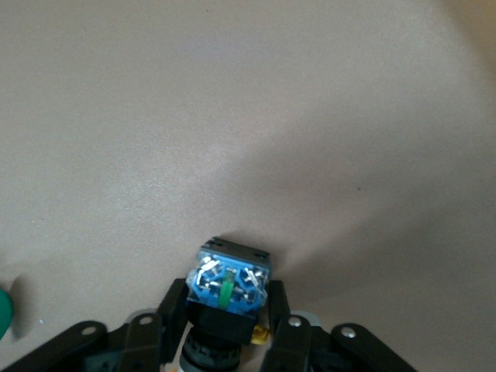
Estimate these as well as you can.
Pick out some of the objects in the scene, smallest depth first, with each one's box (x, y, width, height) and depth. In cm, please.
- green object: [218, 271, 17, 38], 13.6 cm
- yellow plastic piece: [251, 325, 19, 20], 14.6 cm

